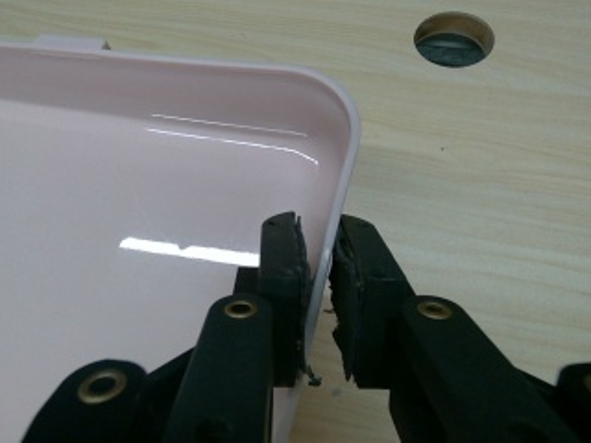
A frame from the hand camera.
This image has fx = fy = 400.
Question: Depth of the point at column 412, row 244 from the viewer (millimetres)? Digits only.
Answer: 214

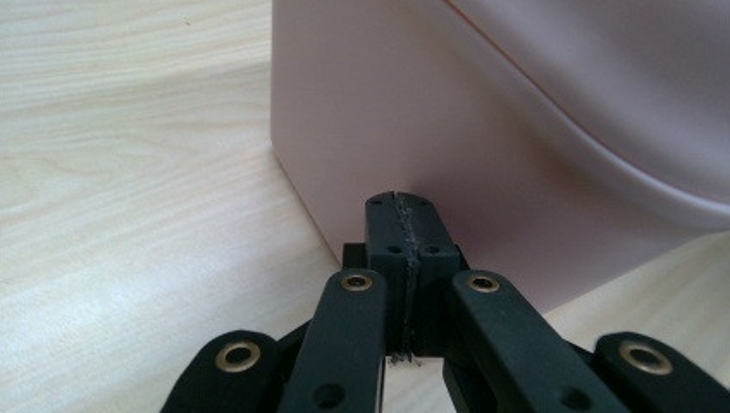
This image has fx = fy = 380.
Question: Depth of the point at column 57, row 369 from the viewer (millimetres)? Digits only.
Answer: 130

